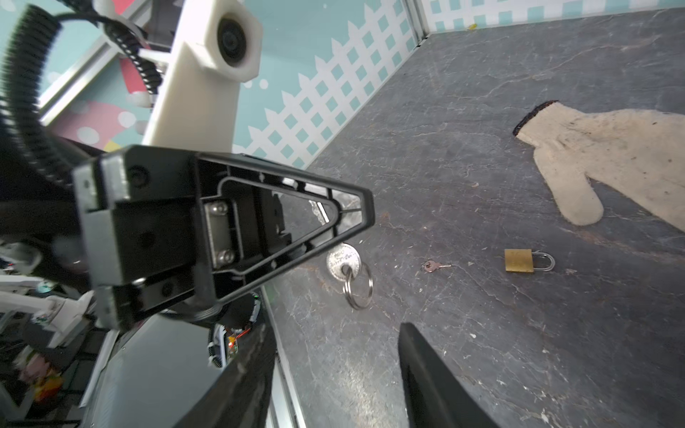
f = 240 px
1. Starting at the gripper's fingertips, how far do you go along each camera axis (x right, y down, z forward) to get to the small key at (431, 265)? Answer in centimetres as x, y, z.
(12.7, 2.4, 22.2)
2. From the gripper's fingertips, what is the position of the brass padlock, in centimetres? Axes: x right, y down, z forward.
(19.8, 0.3, 16.6)
